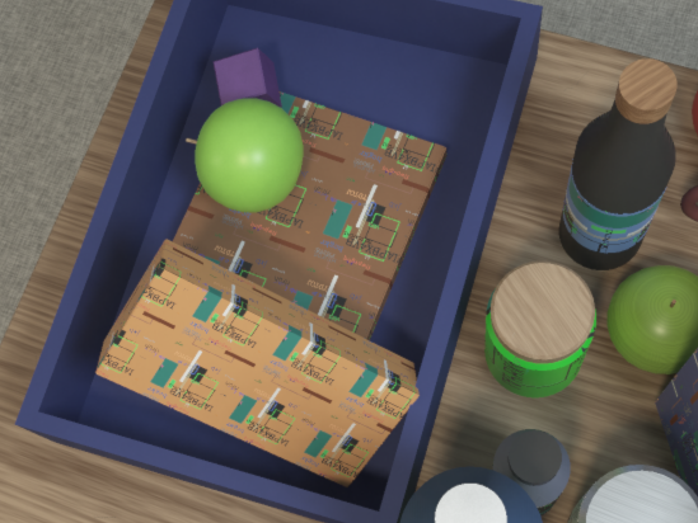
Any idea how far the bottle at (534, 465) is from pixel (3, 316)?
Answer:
Around 140.8 cm
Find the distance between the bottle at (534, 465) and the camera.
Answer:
Around 63.7 cm
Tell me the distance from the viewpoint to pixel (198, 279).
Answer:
Around 67.5 cm
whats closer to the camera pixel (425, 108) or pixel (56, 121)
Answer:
Pixel (425, 108)
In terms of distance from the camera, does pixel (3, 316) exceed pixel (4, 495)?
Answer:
Yes
